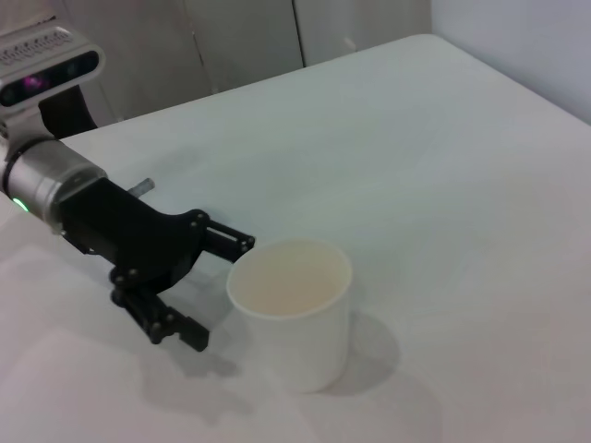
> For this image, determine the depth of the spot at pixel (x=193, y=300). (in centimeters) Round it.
47 cm
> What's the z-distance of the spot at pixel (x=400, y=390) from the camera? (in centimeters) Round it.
37 cm
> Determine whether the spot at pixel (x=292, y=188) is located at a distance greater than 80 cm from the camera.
No
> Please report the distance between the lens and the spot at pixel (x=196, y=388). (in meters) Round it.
0.40 m
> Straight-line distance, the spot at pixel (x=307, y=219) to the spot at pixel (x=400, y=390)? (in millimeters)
204 mm
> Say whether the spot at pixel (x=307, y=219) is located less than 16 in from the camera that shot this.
No
